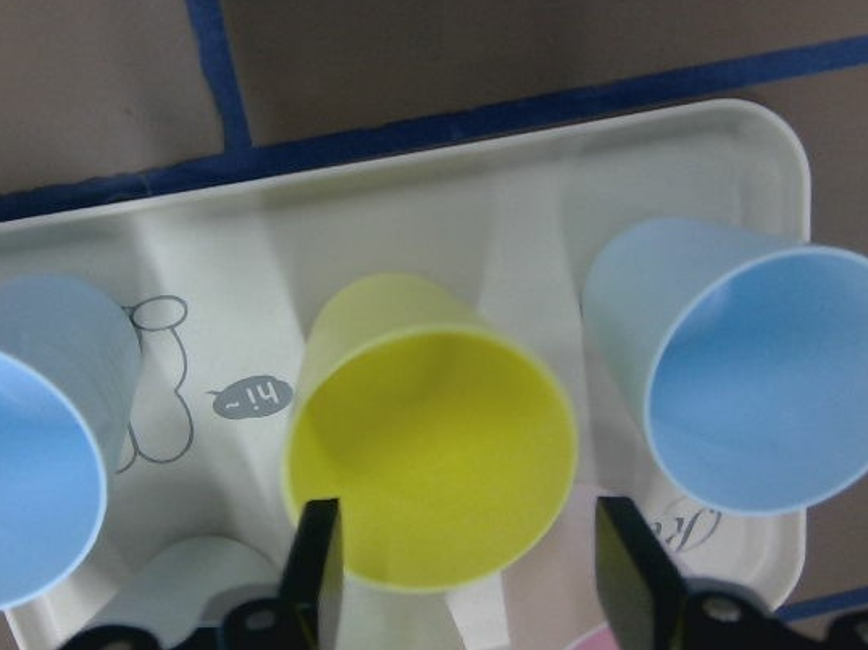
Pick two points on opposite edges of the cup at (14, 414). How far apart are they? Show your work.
Real size: about 9.4 cm
Opposite edges: (14, 279), (14, 604)
Apparent size = 604 - 279 = 325 px
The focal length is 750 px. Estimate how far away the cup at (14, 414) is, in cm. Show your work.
Depth = focal length * real size / apparent size = 750 * 9.4 / 325 = 21.7 cm
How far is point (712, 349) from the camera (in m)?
0.263
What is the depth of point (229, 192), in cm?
24.2
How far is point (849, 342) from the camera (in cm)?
21.7
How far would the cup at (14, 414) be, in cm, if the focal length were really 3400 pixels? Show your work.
Depth = focal length * real size / apparent size = 3400 * 9.4 / 325 = 98.3 cm
